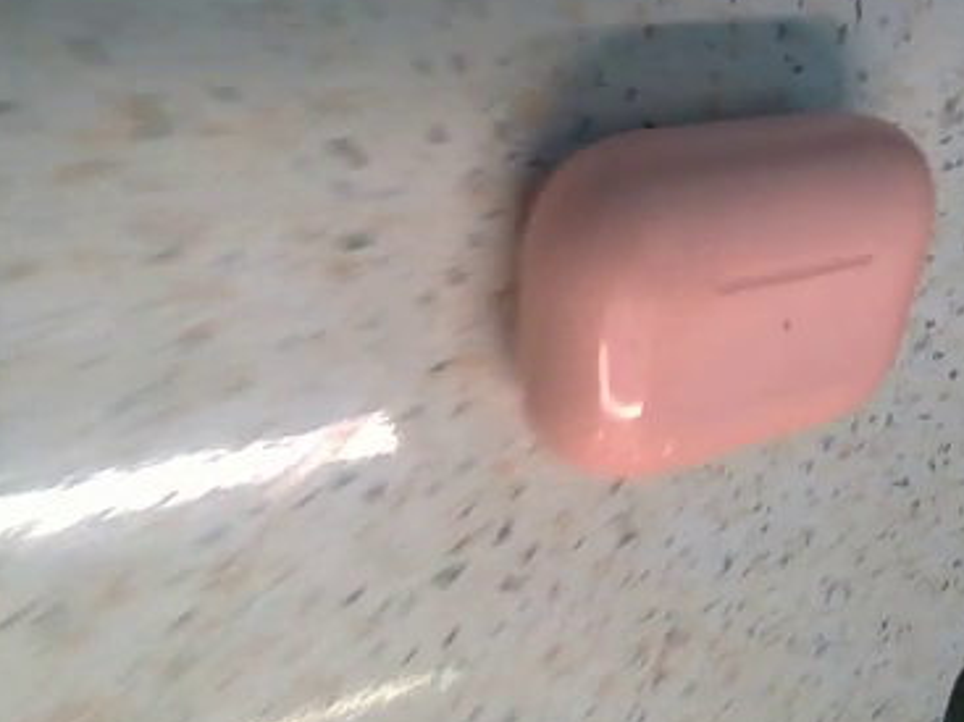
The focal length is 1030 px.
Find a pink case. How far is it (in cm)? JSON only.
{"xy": [721, 274], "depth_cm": 11.7}
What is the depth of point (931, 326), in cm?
17.6
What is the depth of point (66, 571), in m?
0.118
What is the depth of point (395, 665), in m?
0.149
